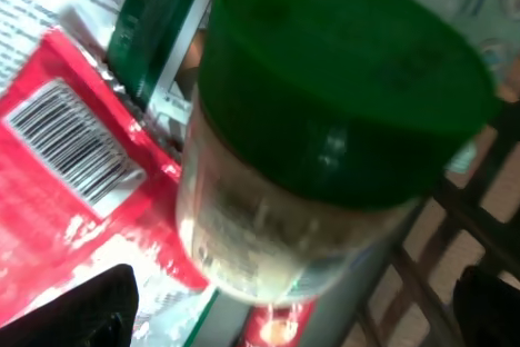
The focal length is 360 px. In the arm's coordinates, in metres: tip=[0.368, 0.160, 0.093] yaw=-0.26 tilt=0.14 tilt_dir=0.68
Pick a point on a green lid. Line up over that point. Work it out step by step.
Green lid: pixel (343, 129)
Spot straight below the gripper: (290, 285)
Error right in the image ≈ 0.008 m
Error up in the image ≈ 0.048 m
Image right, in the arm's axes = (cos(yaw), sin(yaw)) = (cos(-0.26), sin(-0.26)) = (0.966, -0.257)
Image up, in the arm's axes = (-sin(yaw), cos(yaw)) = (0.257, 0.966)
Move = error right · image right + error up · image up = 0.008 · (0.966, -0.257) + 0.048 · (0.257, 0.966) = (0.020, 0.044) m
New position = tip + move = (0.368, 0.160) + (0.020, 0.044) = (0.388, 0.204) m
Distance to move = √(0.020² + 0.044²) = 0.048 m
Already lined up (within 0.02 m)? 0.048 ≥ 0.02, so no
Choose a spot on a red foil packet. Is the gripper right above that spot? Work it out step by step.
Red foil packet: pixel (58, 179)
Spot straight below the gripper: (290, 285)
Error right in the image ≈ -0.074 m
Error up in the image ≈ 0.017 m
Image right, in the arm's axes = (cos(yaw), sin(yaw)) = (cos(-0.26), sin(-0.26)) = (0.966, -0.257)
Image up, in the arm's axes = (-sin(yaw), cos(yaw)) = (0.257, 0.966)
Move = error right · image right + error up · image up = -0.074 · (0.966, -0.257) + 0.017 · (0.257, 0.966) = (-0.067, 0.035) m
New position = tip + move = (0.368, 0.160) + (-0.067, 0.035) = (0.301, 0.195) m
Distance to move = √((-0.067)² + 0.035²) = 0.076 m
Lined up (within 0.02 m)? 0.076 ≥ 0.02, so no
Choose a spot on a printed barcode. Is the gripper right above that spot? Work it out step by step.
Printed barcode: pixel (52, 121)
Spot straight below the gripper: (290, 285)
Error right in the image ≈ -0.075 m
Error up in the image ≈ 0.035 m
Image right, in the arm's axes = (cos(yaw), sin(yaw)) = (cos(-0.26), sin(-0.26)) = (0.966, -0.257)
Image up, in the arm's axes = (-sin(yaw), cos(yaw)) = (0.257, 0.966)
Move = error right · image right + error up · image up = -0.075 · (0.966, -0.257) + 0.035 · (0.257, 0.966) = (-0.063, 0.053) m
New position = tip + move = (0.368, 0.160) + (-0.063, 0.053) = (0.305, 0.213) m
Distance to move = √((-0.063)² + 0.053²) = 0.082 m
Lined up (within 0.02 m)? 0.082 ≥ 0.02, so no
